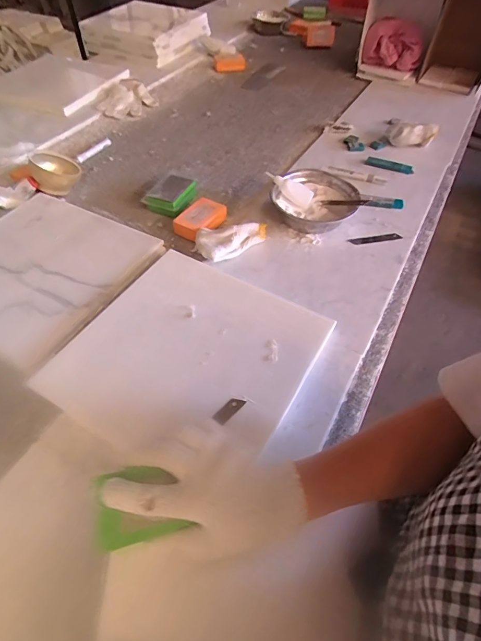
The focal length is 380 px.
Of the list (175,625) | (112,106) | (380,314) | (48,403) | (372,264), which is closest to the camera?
(175,625)

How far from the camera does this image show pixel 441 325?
1574 millimetres

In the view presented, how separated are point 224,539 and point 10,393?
35.1cm

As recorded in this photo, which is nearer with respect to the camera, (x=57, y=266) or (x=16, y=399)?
(x=16, y=399)

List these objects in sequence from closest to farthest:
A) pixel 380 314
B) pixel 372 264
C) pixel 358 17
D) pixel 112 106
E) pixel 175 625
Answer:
pixel 175 625, pixel 380 314, pixel 372 264, pixel 112 106, pixel 358 17

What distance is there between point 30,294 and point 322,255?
1.574ft

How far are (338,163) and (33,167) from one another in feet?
2.04

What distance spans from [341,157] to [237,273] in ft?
1.47

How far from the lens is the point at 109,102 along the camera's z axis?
1016mm

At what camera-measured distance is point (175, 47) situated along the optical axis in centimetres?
122.6

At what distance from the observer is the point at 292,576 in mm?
356

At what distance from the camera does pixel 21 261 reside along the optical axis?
63.1 cm

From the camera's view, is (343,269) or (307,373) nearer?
(307,373)

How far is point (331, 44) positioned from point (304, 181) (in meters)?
0.91

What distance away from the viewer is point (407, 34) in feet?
3.62

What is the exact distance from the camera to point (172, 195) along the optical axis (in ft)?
2.40

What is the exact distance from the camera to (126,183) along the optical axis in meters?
0.81

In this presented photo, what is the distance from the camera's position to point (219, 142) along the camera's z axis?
93.8cm

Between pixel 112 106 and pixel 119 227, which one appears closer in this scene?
pixel 119 227

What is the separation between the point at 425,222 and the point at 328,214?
0.20 metres

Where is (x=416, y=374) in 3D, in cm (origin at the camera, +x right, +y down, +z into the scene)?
(64.7, 19.9, 141.2)

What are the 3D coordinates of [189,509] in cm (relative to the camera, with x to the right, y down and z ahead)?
(-4.2, 15.5, 31.3)

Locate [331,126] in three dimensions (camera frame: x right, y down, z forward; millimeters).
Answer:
(226, -480, 948)
